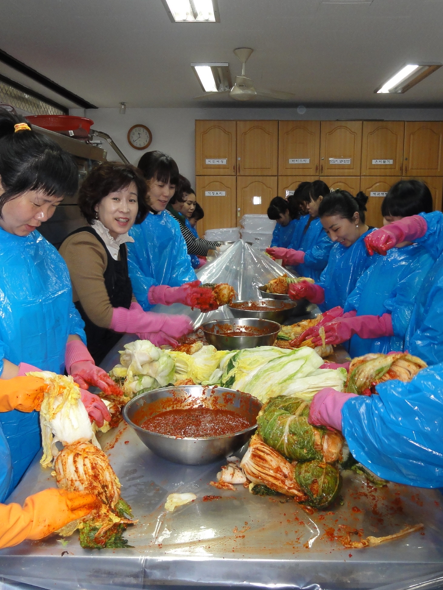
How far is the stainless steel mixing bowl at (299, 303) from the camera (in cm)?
356.3
